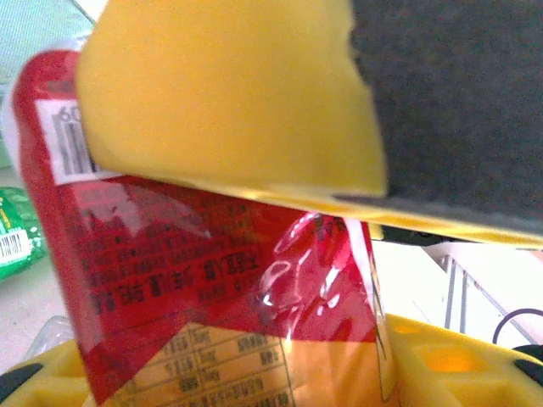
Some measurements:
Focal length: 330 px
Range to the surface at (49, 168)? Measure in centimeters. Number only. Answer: 4.8
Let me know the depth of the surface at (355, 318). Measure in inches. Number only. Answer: 2.4
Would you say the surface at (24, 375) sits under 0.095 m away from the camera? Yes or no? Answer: Yes
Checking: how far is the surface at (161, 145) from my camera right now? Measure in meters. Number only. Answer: 0.042
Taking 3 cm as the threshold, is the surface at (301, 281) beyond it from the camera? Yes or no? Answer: Yes
